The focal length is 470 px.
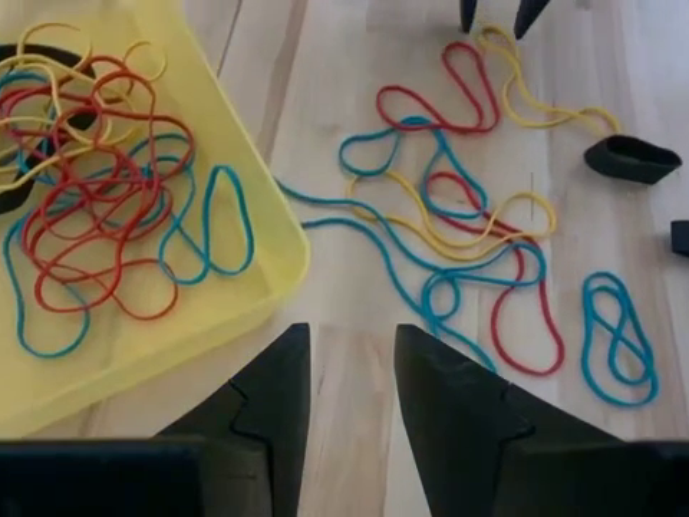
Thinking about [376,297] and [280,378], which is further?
[376,297]

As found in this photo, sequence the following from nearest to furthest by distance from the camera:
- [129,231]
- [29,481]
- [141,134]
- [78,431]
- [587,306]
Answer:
[29,481]
[78,431]
[129,231]
[141,134]
[587,306]

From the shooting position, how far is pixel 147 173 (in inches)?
9.74

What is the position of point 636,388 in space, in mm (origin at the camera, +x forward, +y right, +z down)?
(266, 161, 72)

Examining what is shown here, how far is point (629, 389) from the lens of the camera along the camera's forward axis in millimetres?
265

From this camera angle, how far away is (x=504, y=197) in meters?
0.298

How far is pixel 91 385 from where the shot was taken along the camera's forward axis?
15.9 cm

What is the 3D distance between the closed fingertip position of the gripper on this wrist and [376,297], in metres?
0.146

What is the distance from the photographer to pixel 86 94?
244mm

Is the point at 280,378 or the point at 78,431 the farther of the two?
the point at 78,431

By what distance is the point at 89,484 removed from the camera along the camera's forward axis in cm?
3.4

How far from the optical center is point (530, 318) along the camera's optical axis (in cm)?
26.9

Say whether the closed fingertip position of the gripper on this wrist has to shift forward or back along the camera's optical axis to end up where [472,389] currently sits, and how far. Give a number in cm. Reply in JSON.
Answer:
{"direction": "back", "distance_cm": 3.6}

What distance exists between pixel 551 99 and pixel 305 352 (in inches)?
12.60

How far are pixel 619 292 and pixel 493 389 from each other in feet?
0.838

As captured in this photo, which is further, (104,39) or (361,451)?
(104,39)

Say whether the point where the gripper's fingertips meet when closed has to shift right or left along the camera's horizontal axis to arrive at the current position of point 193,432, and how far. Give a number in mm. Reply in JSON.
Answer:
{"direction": "left", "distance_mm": 22}

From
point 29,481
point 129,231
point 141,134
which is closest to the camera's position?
point 29,481

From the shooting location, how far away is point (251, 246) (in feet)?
0.776

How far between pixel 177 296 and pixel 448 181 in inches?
6.89

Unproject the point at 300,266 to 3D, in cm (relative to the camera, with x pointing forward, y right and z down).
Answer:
(19.1, -1.8, 0.3)

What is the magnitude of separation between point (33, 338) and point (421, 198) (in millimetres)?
220

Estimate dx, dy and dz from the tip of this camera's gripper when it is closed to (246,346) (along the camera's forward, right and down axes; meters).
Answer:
(0.121, -0.052, 0.024)

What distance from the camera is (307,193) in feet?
0.889

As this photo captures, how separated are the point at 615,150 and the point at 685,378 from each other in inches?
5.75

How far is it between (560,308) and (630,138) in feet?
0.419

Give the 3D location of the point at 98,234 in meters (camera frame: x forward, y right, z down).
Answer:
(0.230, -0.127, -0.012)
